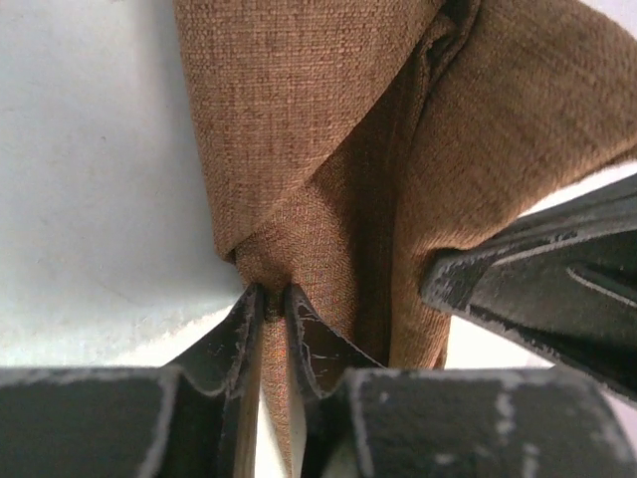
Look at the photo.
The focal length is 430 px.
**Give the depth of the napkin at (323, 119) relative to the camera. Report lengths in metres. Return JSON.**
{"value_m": 0.111}

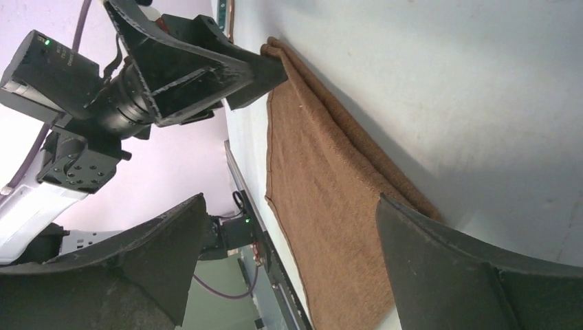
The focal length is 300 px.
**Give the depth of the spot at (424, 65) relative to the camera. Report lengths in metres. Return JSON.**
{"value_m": 0.129}

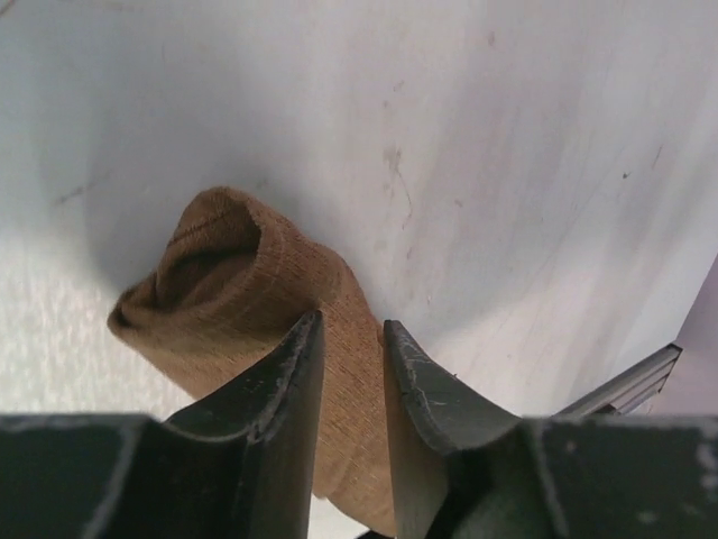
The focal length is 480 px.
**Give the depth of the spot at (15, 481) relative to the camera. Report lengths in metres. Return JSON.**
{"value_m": 0.031}

